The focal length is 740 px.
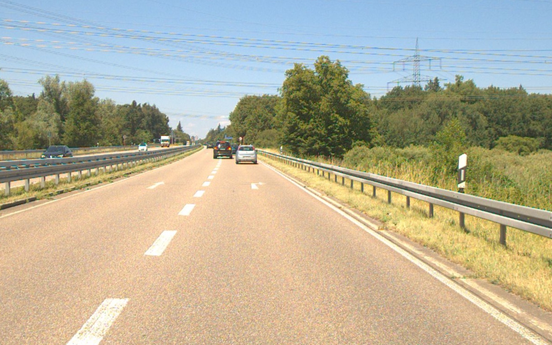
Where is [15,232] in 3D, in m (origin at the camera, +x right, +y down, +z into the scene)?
(-4.55, 1.00, 12.96)

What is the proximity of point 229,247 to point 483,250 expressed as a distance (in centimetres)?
365

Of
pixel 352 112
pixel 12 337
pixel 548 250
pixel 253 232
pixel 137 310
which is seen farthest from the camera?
pixel 352 112

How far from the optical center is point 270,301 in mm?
7388

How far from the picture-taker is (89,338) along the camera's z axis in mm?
5958

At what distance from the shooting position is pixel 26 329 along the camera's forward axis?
6.21 meters

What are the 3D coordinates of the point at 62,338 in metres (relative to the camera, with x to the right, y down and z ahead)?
(-1.69, 1.25, 5.91)

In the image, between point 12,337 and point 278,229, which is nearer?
point 12,337

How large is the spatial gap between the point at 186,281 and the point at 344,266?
224cm

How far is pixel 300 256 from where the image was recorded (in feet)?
33.9

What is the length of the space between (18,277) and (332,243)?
5071mm

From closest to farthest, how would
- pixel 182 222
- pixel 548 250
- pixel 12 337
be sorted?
1. pixel 12 337
2. pixel 548 250
3. pixel 182 222

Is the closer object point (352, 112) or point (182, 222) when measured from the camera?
point (182, 222)

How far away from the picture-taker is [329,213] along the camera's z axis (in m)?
16.9

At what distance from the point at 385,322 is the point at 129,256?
469cm

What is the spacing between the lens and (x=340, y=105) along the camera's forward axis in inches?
3061

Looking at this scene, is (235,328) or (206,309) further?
(206,309)

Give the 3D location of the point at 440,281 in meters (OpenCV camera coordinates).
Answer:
(1.86, 1.18, 8.53)

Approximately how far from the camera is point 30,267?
9.27 m

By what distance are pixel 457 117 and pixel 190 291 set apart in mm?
35110

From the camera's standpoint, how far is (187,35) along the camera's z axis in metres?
53.0

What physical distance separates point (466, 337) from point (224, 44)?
172ft

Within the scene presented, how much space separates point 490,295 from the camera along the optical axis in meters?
7.77
